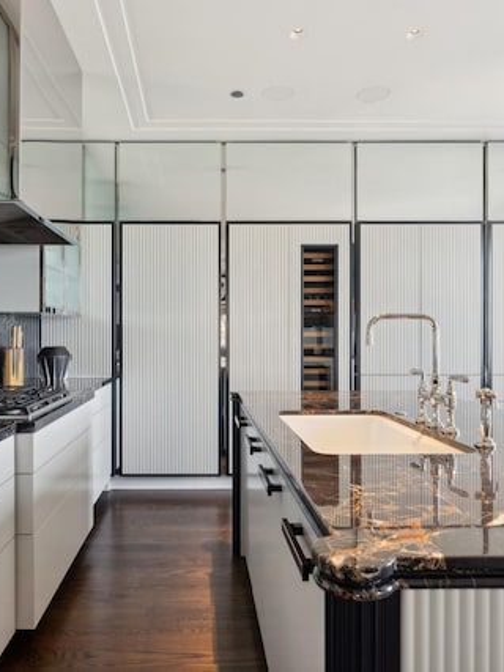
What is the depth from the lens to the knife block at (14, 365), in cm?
326.4
